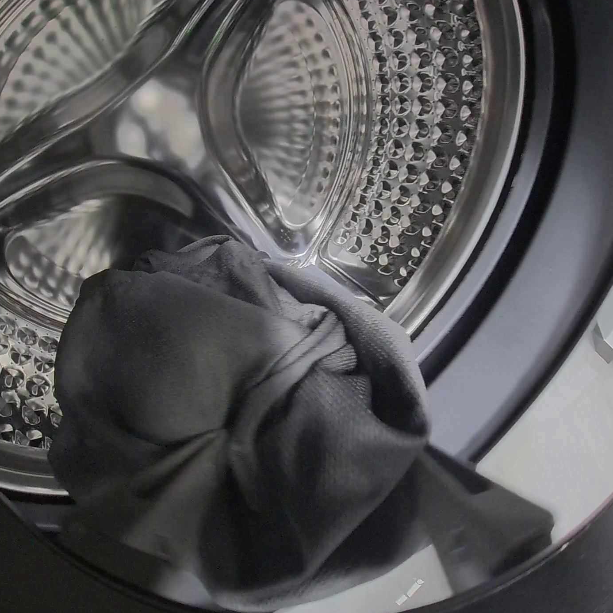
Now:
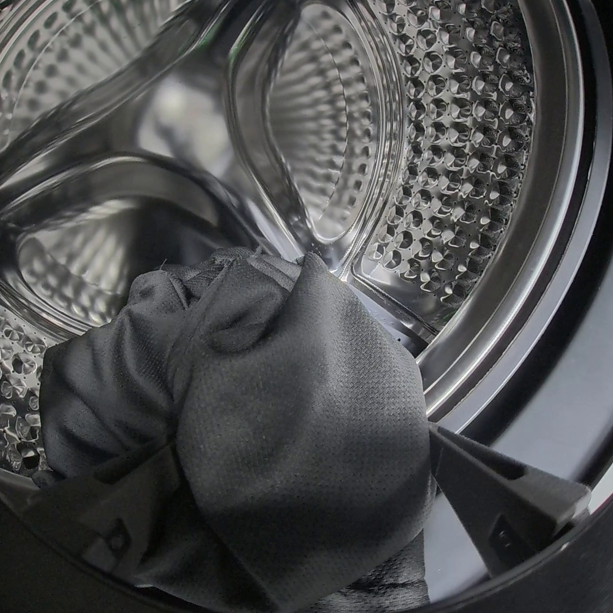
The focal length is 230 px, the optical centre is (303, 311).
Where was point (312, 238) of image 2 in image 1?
[281, 224]
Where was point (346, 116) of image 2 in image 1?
[315, 108]
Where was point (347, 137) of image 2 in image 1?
[315, 126]
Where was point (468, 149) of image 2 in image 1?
[427, 144]
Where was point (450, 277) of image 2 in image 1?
[405, 262]
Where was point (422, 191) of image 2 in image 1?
[383, 182]
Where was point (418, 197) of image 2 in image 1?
[379, 188]
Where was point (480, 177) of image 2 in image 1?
[436, 171]
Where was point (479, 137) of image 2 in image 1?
[437, 134]
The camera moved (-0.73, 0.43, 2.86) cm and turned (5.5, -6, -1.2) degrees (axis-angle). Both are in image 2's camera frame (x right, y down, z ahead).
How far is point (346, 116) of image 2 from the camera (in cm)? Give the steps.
In image 1: (315, 108)
Lens distortion: too large to triangulate
Depth by eye ≈ 24.7 cm
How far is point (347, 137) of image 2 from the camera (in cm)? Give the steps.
In image 1: (315, 126)
Lens distortion: too large to triangulate
Depth by eye ≈ 26.7 cm
